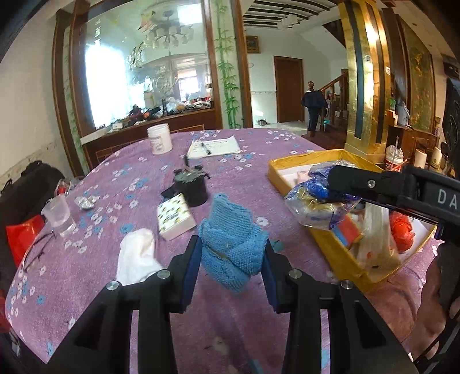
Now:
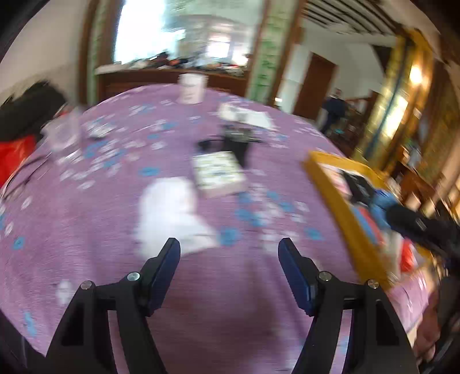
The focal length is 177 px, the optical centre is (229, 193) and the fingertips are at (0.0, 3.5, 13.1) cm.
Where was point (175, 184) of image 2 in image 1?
[135, 237]
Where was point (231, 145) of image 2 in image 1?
[182, 187]
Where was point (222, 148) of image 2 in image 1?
[178, 191]
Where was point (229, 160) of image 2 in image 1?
[178, 202]
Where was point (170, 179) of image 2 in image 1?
[134, 232]
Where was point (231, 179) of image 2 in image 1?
[179, 220]
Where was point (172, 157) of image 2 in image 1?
[143, 211]
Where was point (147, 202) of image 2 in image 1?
[119, 254]
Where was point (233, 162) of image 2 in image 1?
[181, 203]
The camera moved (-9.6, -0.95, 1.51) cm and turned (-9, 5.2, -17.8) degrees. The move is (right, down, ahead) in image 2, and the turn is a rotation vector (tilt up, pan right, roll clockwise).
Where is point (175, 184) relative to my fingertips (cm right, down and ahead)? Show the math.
Match in image 1: (135, 237)
Lens distortion: too large to triangulate
Depth by eye ≈ 21.3 cm
Right of the camera ≈ -6.7 cm
Down from the camera ≈ -1.1 cm
Offset = (right, down, depth) − fingertips = (-6.7, -1.1, 21.3) − (0.0, 3.5, 13.1) = (-6.7, -4.6, 8.2) cm
If I closed now, would that point be between the fingertips? no
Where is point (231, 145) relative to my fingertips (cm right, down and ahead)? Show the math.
Match in image 1: (182, 187)
Lens distortion: small
Corrected for the turn = (182, 187) rotated by (9, -5.2, 17.8) degrees = (172, 141)
Shift in x = 172 − 231 = -59 px
Pixels from centre = 172 − 229 = -57 px
Depth = (focal length × move right − pixels from centre × move ahead) ÷ shift = (177 × (-9.6) − (-57) × 1.51) ÷ (-59) = (-1699.2 − (-86.07)) ÷ (-59) = -1613.13 ÷ (-59) = 27.3 cm
Right of the camera ≈ 0.4 cm
Down from the camera ≈ -7.7 cm
Offset = (right, down, depth) − fingertips = (0.4, -7.7, 27.3) − (0.0, 3.5, 13.1) = (0.4, -11.2, 14.2) cm
If I closed now, would that point be between the fingertips? no
